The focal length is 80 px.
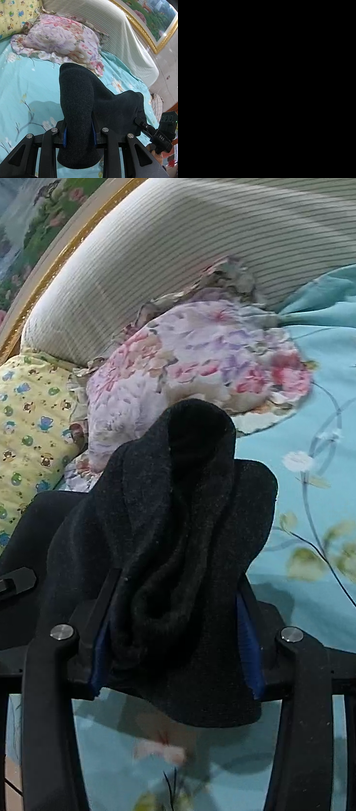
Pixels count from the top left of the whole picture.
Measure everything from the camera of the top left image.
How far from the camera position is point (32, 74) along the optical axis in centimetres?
21.5

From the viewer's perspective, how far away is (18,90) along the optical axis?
16.3cm

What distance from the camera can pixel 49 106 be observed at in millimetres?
201

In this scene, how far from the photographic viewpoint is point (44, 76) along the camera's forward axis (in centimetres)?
23.9

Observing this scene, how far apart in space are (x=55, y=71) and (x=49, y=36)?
0.519 ft

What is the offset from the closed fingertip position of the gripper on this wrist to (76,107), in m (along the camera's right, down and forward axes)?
(0.000, -0.017, -0.031)

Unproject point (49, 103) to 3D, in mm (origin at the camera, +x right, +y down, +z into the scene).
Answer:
(-106, 38, 206)

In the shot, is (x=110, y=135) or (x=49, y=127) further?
(x=49, y=127)

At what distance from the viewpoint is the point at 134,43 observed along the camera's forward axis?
1.604 ft

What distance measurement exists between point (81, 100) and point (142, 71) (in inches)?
32.48

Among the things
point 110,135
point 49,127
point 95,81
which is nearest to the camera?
point 110,135

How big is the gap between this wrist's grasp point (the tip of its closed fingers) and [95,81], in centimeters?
6.2

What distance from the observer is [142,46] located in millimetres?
564

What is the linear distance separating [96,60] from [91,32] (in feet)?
0.498

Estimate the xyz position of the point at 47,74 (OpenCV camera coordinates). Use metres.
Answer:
(-0.135, -0.049, 0.252)

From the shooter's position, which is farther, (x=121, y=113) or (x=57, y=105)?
(x=57, y=105)

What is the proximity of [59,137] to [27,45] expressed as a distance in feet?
1.133

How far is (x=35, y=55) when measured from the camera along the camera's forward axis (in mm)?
250

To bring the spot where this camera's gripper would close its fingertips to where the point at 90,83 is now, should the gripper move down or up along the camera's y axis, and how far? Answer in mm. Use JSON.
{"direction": "up", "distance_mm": 48}

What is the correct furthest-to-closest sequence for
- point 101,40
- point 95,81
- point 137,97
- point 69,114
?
1. point 101,40
2. point 137,97
3. point 95,81
4. point 69,114

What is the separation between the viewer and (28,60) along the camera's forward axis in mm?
229

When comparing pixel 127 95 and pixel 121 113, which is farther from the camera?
pixel 127 95

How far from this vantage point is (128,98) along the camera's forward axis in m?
0.179

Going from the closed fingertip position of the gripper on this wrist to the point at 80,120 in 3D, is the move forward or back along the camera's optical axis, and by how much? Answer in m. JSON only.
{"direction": "back", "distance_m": 0.036}

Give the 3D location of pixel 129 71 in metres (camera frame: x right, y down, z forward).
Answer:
(0.346, -0.149, 0.642)

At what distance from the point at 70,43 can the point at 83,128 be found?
1.083ft

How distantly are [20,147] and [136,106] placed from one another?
0.775ft
